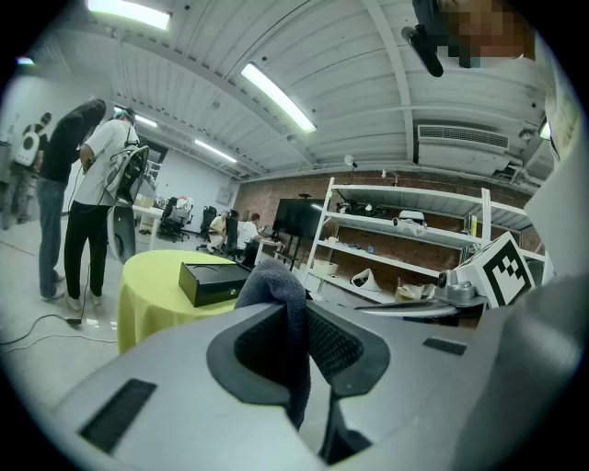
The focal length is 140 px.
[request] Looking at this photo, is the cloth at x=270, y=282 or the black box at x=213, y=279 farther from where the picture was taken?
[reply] The black box is farther.
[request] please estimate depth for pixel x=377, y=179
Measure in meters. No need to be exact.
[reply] Close to 2.26 m.
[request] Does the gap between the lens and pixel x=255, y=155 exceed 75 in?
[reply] yes
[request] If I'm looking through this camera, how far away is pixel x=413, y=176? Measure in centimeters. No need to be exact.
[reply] About 184 cm from the camera.
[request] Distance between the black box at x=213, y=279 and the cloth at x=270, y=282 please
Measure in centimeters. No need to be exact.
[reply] Straight line: 38 cm.
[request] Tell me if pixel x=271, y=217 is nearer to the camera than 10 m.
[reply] yes
